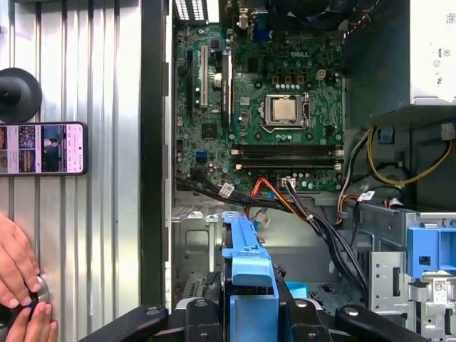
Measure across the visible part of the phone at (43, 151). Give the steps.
True size ≈ 7.7 cm
Edges: (43, 122), (44, 174)
Size in pixels = sqrt((44 - 43)^2 + (174 - 122)^2) = 52 px
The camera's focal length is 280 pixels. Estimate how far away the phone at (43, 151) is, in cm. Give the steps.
Depth = focal length * true size / size in pixels = 280 * 7.7 / 52 = 41.5 cm
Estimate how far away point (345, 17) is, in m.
0.340
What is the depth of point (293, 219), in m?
0.431
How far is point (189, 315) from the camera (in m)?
0.099
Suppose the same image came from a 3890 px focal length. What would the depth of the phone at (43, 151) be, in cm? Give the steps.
Depth = focal length * true size / size in pixels = 3890 * 7.7 / 52 = 576.0 cm
